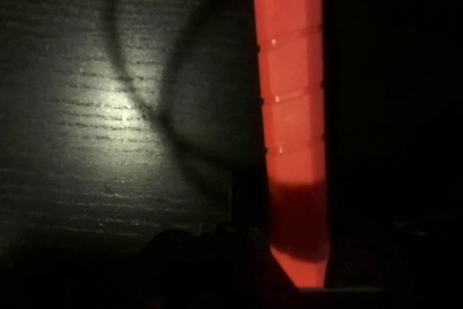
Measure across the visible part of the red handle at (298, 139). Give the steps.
True size ~ 2.3 cm
Edges: (264, 141), (324, 139)
Apparent size = sqrt((324 - 264)**2 + (141 - 139)**2) = 60 px
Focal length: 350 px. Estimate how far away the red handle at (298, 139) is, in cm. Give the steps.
Distance from the camera = focal length * true size / apparent size = 350 * 2.3 / 60 = 13.4 cm
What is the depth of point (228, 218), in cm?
17.7
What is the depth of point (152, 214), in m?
0.181
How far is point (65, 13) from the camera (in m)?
0.155
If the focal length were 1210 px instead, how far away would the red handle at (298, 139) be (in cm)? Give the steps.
Distance from the camera = focal length * true size / apparent size = 1210 * 2.3 / 60 = 46.4 cm
